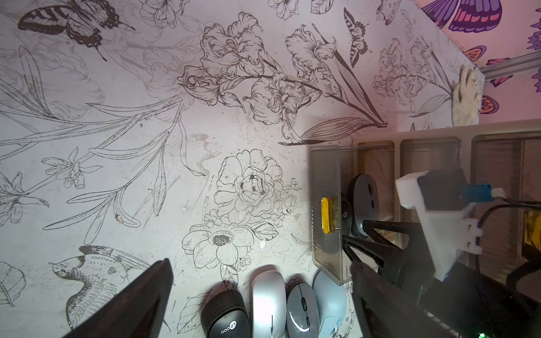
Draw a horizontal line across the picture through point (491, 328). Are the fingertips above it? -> yes
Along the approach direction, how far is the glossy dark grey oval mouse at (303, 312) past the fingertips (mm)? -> 106
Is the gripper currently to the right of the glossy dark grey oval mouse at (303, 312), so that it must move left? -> no
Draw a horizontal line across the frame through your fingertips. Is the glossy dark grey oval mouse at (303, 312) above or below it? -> below
